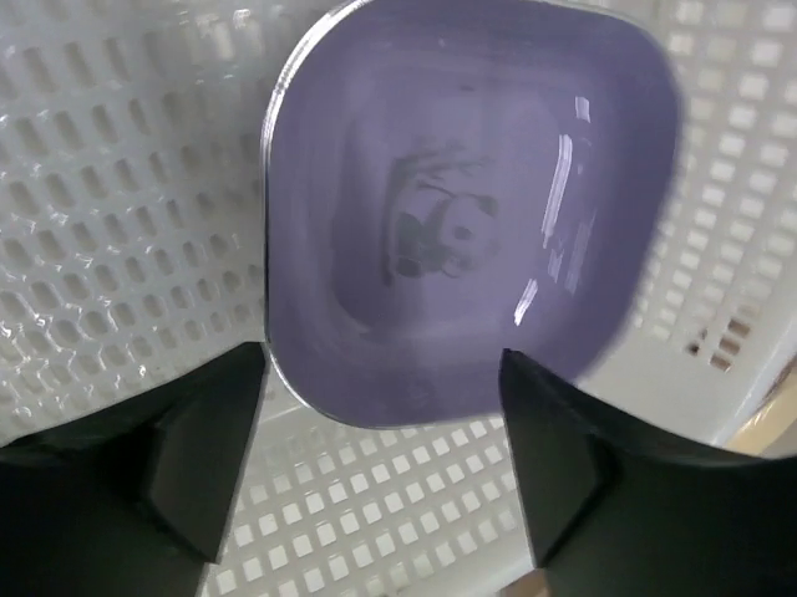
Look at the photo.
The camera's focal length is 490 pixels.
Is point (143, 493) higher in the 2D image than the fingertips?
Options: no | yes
no
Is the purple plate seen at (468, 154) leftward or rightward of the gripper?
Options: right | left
right
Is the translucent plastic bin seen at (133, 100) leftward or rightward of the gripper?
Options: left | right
left
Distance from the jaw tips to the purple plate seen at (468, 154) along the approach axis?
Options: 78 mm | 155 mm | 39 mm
78 mm
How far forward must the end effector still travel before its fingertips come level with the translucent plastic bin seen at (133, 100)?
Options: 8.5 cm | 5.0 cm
5.0 cm
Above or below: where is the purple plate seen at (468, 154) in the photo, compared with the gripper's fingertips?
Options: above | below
above
